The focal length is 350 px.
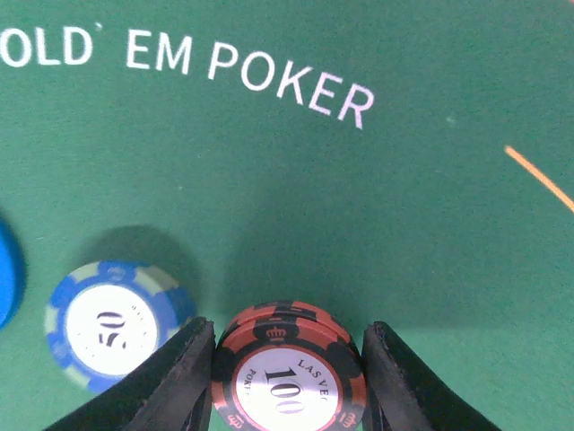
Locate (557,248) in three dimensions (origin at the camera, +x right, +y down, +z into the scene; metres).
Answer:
(0.075, 0.009, 0.097)

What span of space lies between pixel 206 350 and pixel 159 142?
0.058m

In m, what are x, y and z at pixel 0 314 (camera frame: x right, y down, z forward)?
(-0.088, 0.031, 0.107)

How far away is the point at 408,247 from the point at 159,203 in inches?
2.87

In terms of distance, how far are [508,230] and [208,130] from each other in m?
0.088

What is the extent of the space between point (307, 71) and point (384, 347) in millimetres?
72

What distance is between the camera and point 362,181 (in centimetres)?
9.8

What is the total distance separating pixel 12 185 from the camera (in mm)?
105

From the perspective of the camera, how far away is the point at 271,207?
3.97 inches

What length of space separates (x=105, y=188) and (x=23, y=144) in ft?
0.091

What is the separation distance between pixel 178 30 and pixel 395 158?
7.0 centimetres

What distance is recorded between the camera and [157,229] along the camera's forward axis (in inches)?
4.08

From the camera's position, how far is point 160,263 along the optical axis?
105mm

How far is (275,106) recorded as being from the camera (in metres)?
0.097

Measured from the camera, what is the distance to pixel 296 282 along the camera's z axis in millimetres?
103

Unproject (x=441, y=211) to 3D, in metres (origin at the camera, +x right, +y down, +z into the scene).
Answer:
(0.043, -0.001, 0.098)

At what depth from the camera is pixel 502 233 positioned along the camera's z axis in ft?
0.319

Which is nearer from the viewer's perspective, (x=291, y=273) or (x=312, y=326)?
(x=312, y=326)

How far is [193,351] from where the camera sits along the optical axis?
74 millimetres
